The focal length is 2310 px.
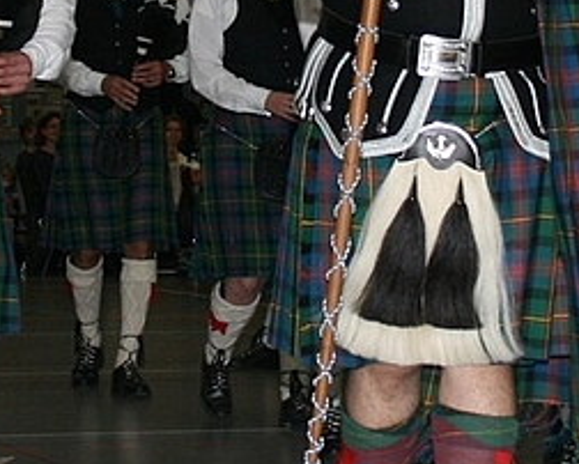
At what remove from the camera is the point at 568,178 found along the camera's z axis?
3590mm

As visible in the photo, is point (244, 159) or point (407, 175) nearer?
point (407, 175)

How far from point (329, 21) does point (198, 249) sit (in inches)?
137

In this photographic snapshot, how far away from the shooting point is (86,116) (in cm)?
782

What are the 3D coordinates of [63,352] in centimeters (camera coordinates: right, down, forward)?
(-88, 47, 902)

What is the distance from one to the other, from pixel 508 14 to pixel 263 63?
333 cm

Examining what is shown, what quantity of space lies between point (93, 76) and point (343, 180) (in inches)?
165

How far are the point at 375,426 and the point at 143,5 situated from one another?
434 centimetres

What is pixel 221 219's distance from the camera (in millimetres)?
7037

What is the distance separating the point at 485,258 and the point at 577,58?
0.36 meters

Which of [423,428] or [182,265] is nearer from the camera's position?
[423,428]

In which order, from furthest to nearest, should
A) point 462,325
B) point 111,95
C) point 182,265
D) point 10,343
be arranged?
point 182,265 → point 10,343 → point 111,95 → point 462,325

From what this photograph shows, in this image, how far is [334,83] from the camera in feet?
12.1

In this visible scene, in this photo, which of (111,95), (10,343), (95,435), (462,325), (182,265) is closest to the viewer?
(462,325)

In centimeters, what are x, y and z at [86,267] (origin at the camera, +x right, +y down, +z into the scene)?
(-69, 12, 779)

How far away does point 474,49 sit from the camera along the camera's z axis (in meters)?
3.59

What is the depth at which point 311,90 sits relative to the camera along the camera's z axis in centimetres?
375

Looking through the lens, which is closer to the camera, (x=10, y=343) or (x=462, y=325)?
(x=462, y=325)

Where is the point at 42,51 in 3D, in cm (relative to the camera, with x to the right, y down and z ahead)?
(-48, -35, 451)

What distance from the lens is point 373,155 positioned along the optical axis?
3.60 metres

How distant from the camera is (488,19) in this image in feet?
11.8

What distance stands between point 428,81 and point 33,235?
11.1 m

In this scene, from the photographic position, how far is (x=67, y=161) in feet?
25.8
